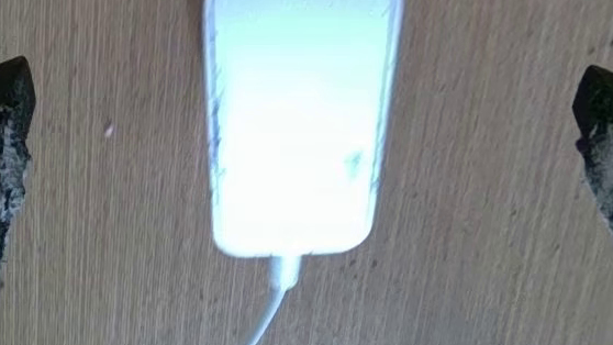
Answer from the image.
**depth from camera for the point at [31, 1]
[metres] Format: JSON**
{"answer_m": 0.176}

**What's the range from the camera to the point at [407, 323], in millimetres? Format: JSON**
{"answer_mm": 216}

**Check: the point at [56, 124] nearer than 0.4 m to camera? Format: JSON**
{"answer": true}

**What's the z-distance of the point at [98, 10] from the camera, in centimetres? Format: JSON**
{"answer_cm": 17.9}

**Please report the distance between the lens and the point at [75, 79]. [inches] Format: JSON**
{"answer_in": 7.2}

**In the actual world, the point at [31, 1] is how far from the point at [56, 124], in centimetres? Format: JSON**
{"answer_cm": 3.3}

